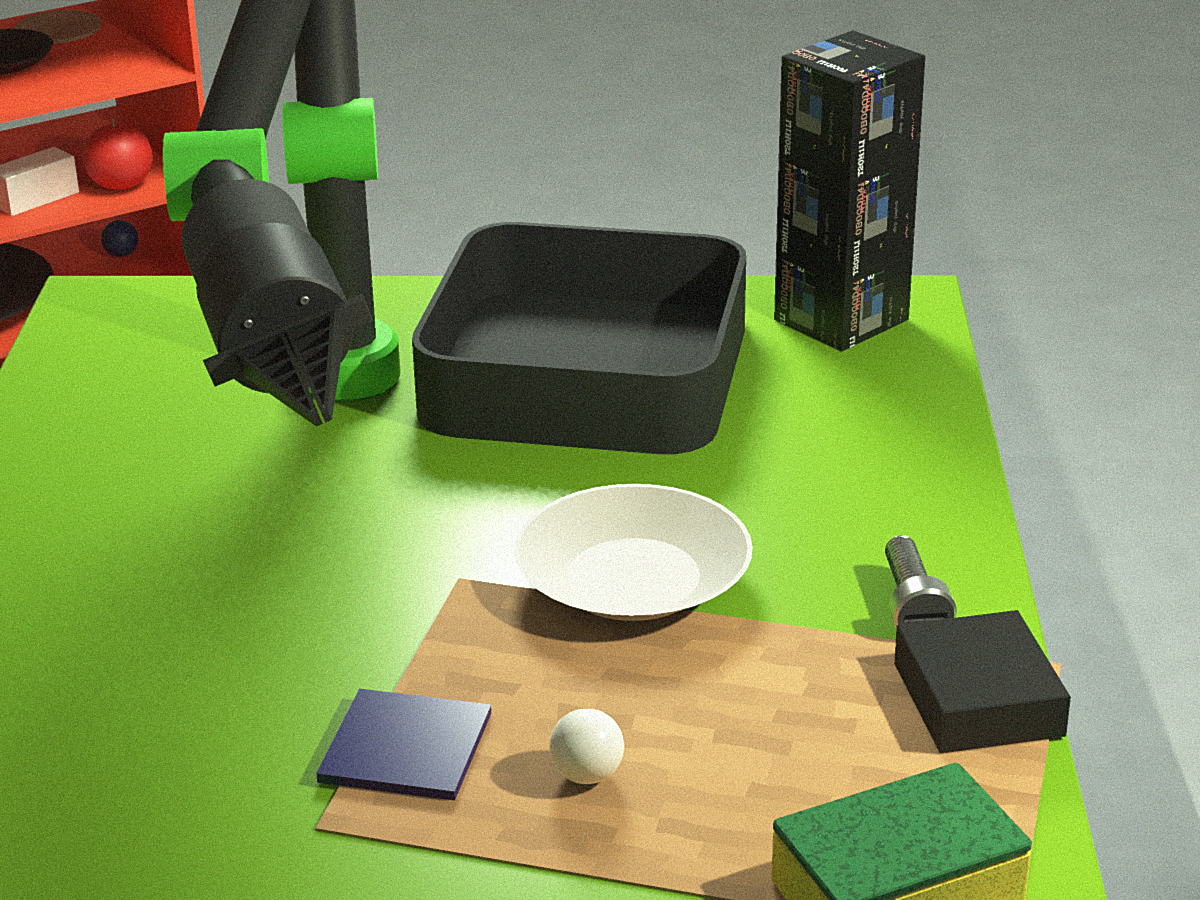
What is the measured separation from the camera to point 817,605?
138.7cm

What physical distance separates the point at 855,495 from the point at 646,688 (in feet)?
0.831

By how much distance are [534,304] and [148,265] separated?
1014mm

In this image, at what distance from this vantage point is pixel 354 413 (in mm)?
1597

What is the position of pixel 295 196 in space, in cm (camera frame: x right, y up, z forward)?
(-46.0, 38.3, 342.7)

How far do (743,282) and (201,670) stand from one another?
52.9 centimetres

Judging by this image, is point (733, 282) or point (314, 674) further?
point (733, 282)

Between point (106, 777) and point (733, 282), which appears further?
point (733, 282)

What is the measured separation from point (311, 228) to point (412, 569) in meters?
0.277

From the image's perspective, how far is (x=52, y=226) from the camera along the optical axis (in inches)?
94.90

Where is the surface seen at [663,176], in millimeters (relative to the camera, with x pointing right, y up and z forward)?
(97, 418, 3471)

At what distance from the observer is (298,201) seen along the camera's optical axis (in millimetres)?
3411

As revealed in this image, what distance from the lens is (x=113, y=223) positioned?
8.600ft

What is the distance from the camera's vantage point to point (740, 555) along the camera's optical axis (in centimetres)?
139.4

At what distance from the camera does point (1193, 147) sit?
353.7 centimetres

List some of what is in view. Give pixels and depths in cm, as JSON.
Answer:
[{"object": "box", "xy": [847, 187], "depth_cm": 159.8}]

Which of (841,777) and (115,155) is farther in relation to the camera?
(115,155)

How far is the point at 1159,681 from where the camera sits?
2358 mm
